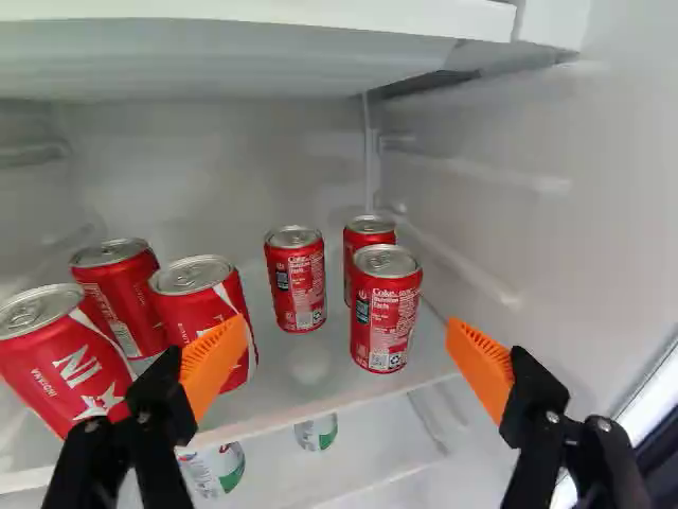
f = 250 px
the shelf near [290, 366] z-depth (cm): 23
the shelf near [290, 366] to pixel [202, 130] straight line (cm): 30
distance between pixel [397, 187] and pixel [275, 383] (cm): 27
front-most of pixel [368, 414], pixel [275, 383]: pixel [275, 383]
